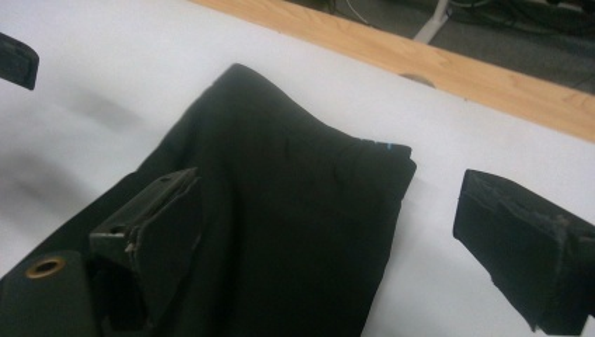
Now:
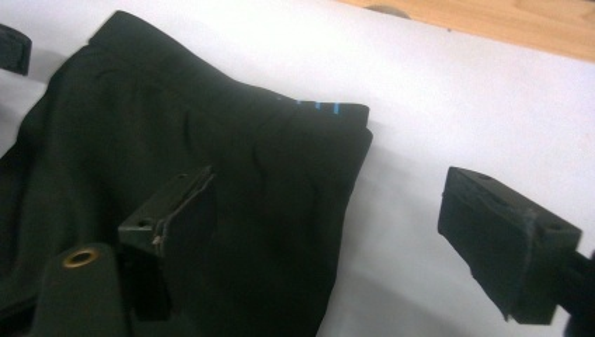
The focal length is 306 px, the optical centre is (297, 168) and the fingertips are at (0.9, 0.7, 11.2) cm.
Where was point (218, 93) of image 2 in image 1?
[309, 128]
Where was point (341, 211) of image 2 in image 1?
[394, 219]
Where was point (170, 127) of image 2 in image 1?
[277, 147]
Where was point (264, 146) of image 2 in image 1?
[341, 167]
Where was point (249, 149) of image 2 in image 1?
[330, 168]
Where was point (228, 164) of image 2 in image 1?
[316, 180]
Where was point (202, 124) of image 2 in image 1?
[298, 147]
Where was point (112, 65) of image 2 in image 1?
[234, 100]
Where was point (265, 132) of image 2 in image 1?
[341, 157]
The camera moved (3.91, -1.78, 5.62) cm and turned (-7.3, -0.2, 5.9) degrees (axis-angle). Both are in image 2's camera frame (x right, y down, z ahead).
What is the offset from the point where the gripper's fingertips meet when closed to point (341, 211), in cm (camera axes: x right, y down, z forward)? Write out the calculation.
In image 1: (394, 219)
Lens distortion: small
Corrected for the turn = (394, 219) rotated by (7.3, 0.2, -5.9) degrees = (397, 170)
Disparity in x = 397 − 341 = 56 px
Pixels from centre = 397 − 297 = 100 px
Depth = (focal length × move right − pixels from centre × move ahead) ÷ disparity = (306 × 3.91 − 100 × 5.62) ÷ 56 = (1196.46 − 562) ÷ 56 = 634.46 ÷ 56 = 11.3 cm
Right of the camera = (x − centre x) × depth ÷ focal length = (341 − 297) × 11.3 ÷ 306 = 1.6 cm
Down from the camera = (y − centre y) × depth ÷ focal length = (211 − 168) × 11.3 ÷ 306 = 1.6 cm
Offset = (right, down, depth) − fingertips = (1.6, 1.6, 11.3) − (0.9, 0.7, 11.2) = (0.7, 0.9, 0.1) cm
Between the fingers? yes
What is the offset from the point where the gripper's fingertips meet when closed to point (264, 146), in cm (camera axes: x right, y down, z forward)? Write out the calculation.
In image 1: (341, 167)
Lens distortion: small
Corrected for the turn = (341, 167) rotated by (7.3, 0.2, -5.9) degrees = (340, 123)
Disparity in x = 340 − 264 = 76 px
Pixels from centre = 340 − 297 = 43 px
Depth = (focal length × move right − pixels from centre × move ahead) ÷ disparity = (306 × 3.91 − 43 × 5.62) ÷ 76 = (1196.46 − 241.66) ÷ 76 = 954.8 ÷ 76 = 12.6 cm
Right of the camera = (x − centre x) × depth ÷ focal length = (264 − 297) × 12.6 ÷ 306 = -1.4 cm
Down from the camera = (y − centre y) × depth ÷ focal length = (146 − 168) × 12.6 ÷ 306 = -0.9 cm
Offset = (right, down, depth) − fingertips = (-1.4, -0.9, 12.6) − (0.9, 0.7, 11.2) = (-2.3, -1.6, 1.4) cm
Between the fingers? no
